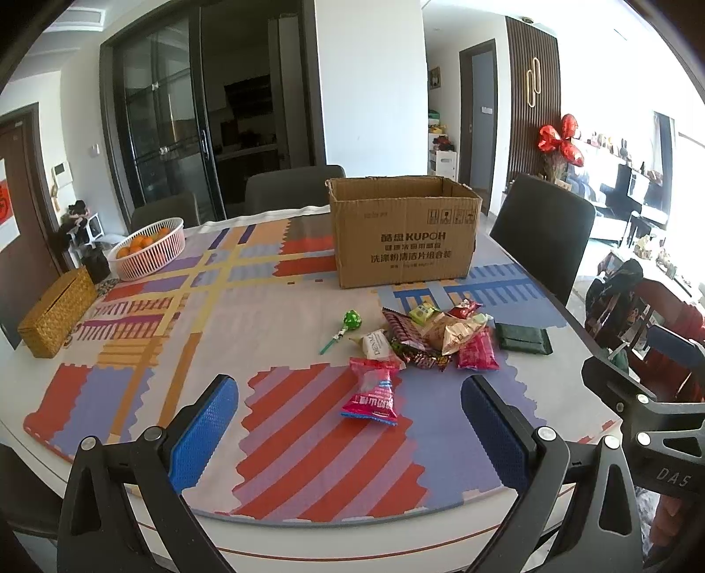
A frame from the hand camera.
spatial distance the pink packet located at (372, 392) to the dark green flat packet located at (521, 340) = 22.3 cm
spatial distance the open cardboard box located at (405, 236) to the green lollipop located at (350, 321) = 15.3 cm
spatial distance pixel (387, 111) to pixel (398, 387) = 150.0 cm
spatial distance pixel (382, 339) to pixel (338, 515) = 20.4 cm
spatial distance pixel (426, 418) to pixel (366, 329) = 15.2 cm
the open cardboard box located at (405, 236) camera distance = 39.1 cm
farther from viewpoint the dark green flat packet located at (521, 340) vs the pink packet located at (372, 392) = The dark green flat packet
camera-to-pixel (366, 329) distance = 37.0 cm
